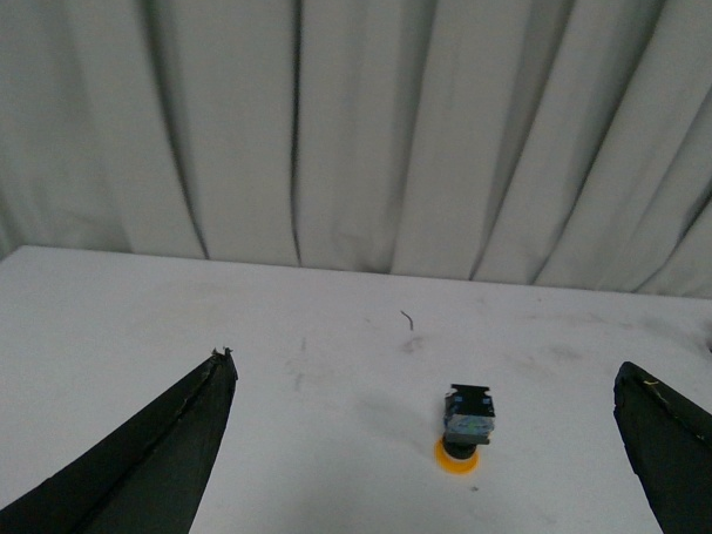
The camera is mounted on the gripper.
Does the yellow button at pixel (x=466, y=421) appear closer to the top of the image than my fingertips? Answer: No
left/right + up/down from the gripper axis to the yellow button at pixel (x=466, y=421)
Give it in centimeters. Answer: Right by 6.1 centimeters; down by 21.9 centimeters
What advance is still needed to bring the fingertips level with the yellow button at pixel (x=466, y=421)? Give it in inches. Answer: Approximately 6.7 inches
